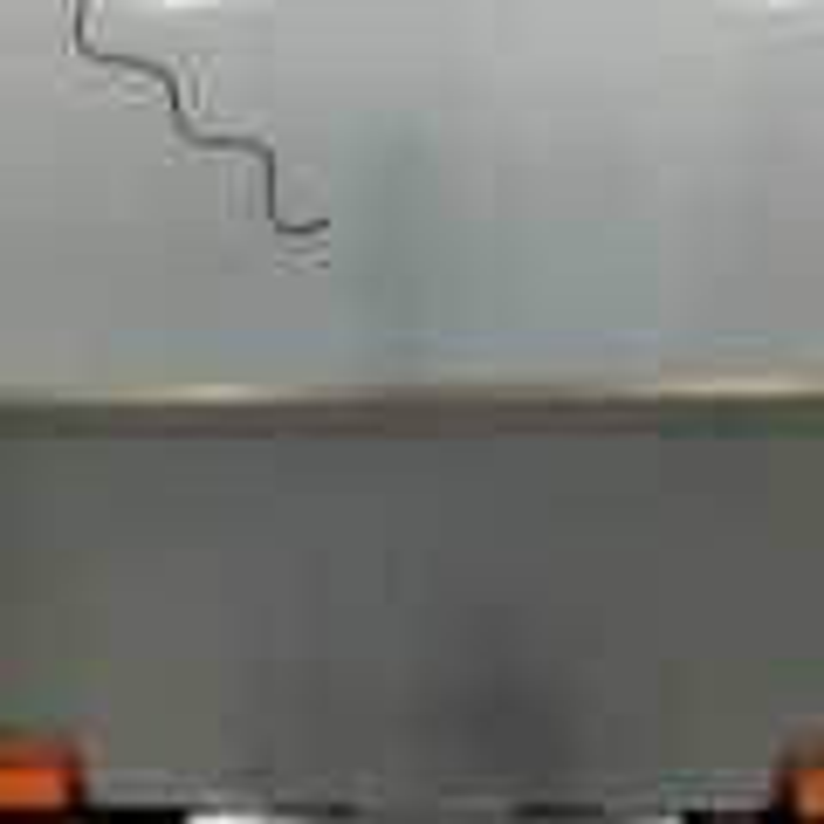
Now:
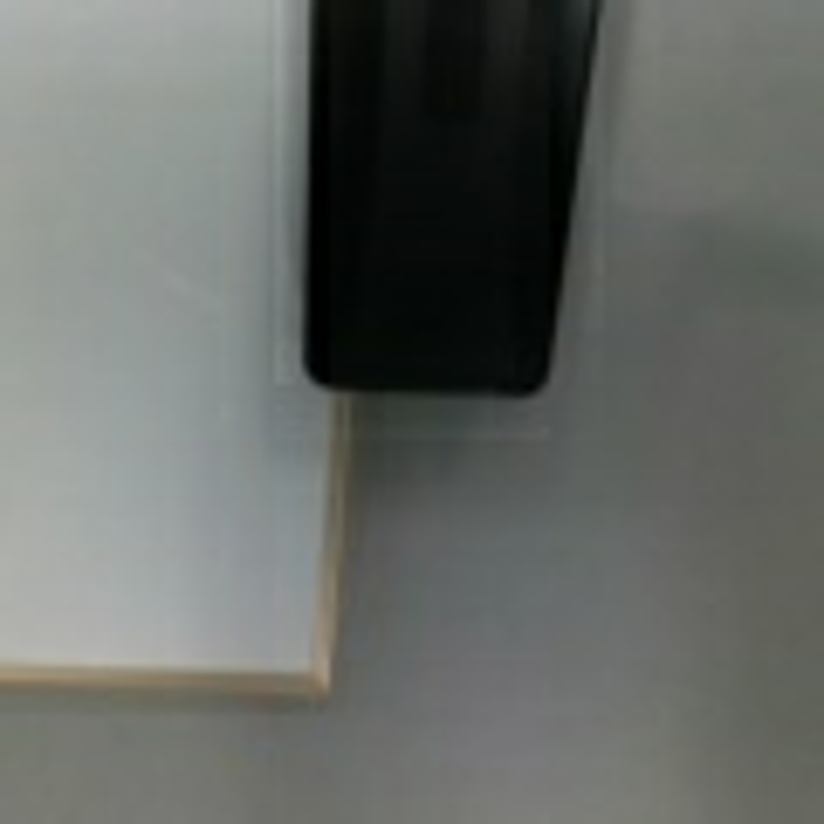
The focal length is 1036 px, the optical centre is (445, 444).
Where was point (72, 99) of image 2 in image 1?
out of view
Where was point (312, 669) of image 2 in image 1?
out of view
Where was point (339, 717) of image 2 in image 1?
out of view
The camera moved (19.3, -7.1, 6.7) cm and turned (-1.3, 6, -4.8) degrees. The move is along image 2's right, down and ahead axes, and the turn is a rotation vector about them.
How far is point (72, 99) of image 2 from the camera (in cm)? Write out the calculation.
Match in image 1: out of view, so can't triangulate
Estimated depth ≈ 20.9 cm
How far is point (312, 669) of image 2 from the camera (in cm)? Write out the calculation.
Match in image 1: out of view, so can't triangulate
Estimated depth ≈ 27.4 cm
